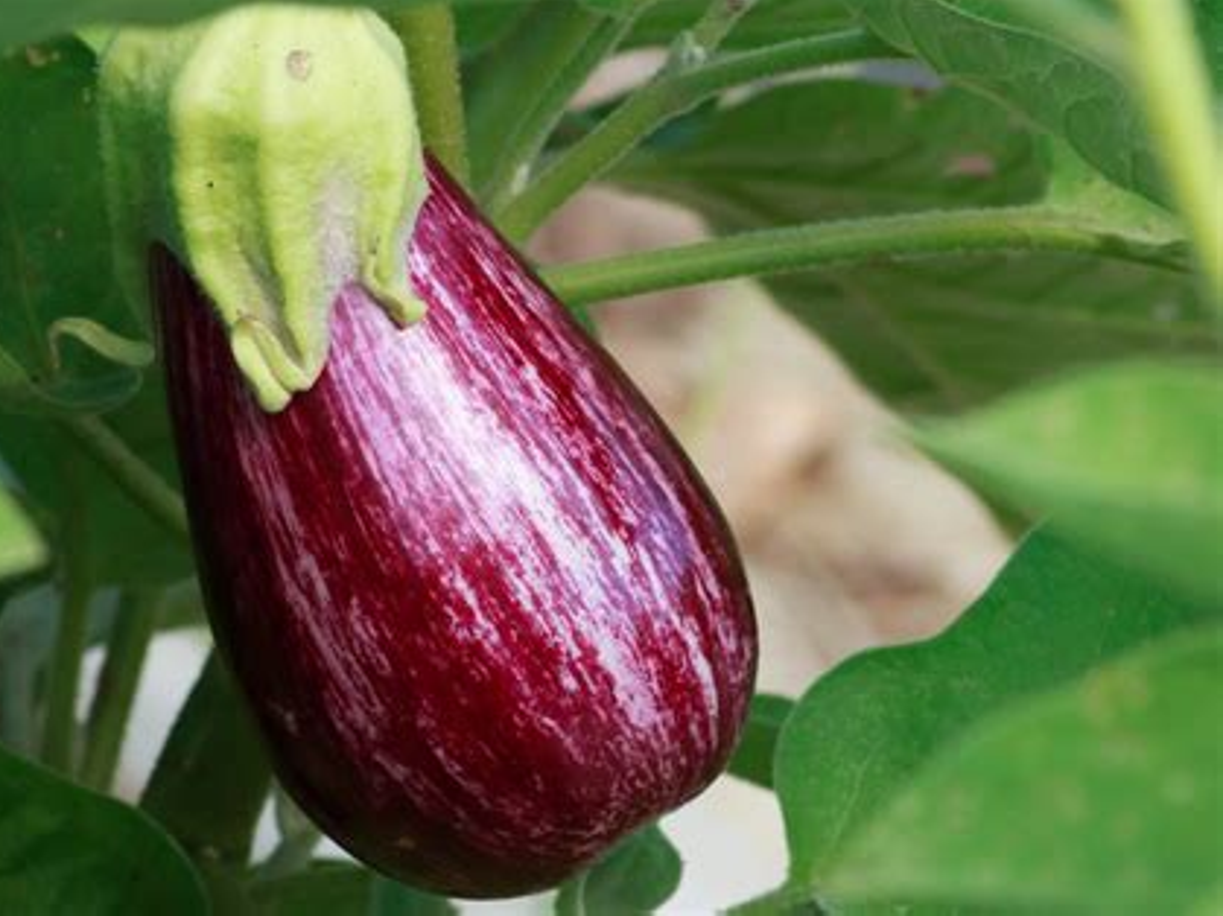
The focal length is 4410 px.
Could you tell me the width of the eggplant stem at <850, 252> in millimetres? 8
The green calyx — how wide is it in reality in millimetres? 58
Can I get the width of the eggplant at <459, 570> in millimetres? 81
How far from the eggplant stem at <850, 252> is the broad green leaf at <929, 299> in millimetres? 263
